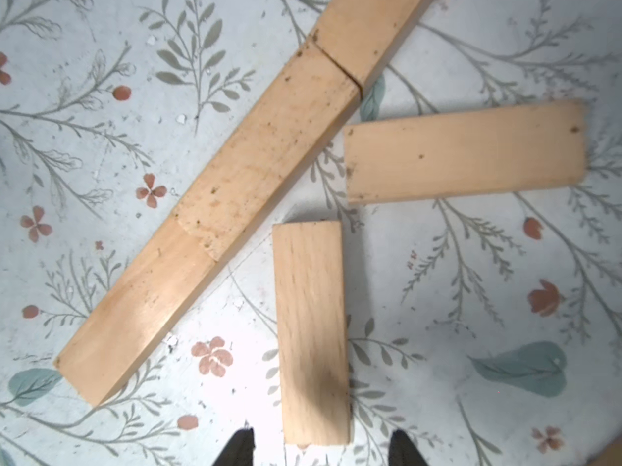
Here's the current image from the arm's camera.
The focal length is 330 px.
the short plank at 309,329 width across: 2.5 centimetres.
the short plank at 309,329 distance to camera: 11.9 centimetres.
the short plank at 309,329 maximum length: 7.5 centimetres.
